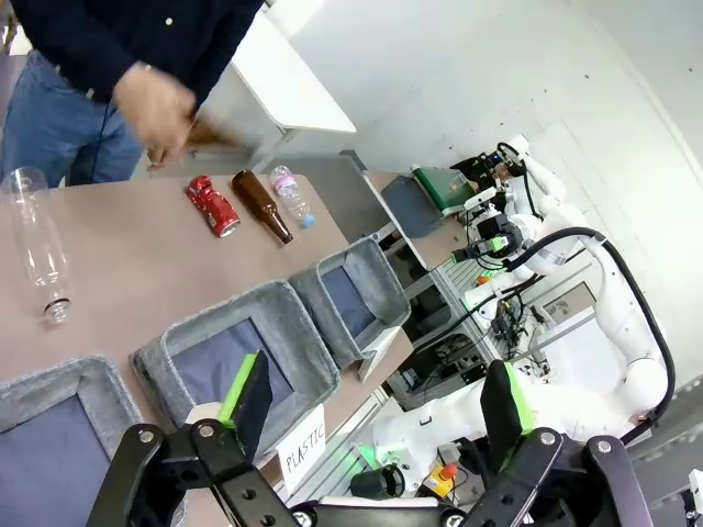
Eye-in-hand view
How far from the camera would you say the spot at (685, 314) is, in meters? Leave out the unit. 2.348
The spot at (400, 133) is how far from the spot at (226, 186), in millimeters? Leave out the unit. 2757
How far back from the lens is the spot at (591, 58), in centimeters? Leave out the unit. 237.0
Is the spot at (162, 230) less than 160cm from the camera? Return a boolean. True
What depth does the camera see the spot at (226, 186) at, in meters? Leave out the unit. 0.874
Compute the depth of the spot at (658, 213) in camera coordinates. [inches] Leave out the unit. 92.9
